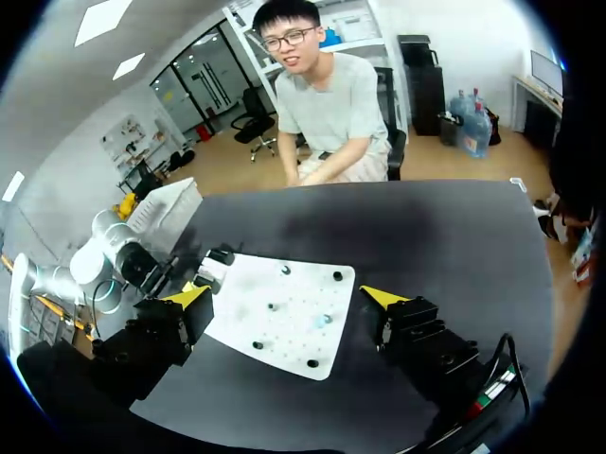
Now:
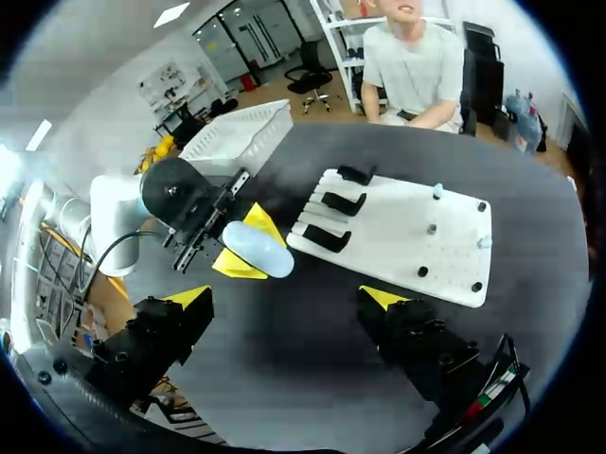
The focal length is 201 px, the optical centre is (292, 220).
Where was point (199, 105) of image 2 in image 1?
[158, 159]
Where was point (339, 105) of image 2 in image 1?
hidden
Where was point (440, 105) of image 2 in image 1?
[350, 144]
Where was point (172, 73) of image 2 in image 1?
[132, 126]
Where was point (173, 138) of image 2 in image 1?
[135, 196]
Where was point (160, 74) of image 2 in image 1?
[121, 127]
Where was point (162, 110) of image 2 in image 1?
[124, 165]
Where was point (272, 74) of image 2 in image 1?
[226, 121]
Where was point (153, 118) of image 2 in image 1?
[117, 174]
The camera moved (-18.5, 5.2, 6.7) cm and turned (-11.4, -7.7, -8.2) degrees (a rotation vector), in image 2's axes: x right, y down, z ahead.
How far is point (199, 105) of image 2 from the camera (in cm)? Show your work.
In image 1: (158, 159)
Lens distortion: too large to triangulate
Depth: about 371.7 cm
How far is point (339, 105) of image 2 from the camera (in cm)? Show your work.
In image 1: hidden, so can't triangulate
Depth: about 201.5 cm
